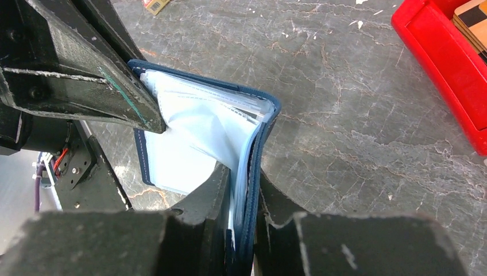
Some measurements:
Say the depth of the wallet @ (217, 130). Answer: 12.0cm.
How far do I need to slide sideways to line up with the wallet @ (217, 130)? Answer: 1.0cm to the left.
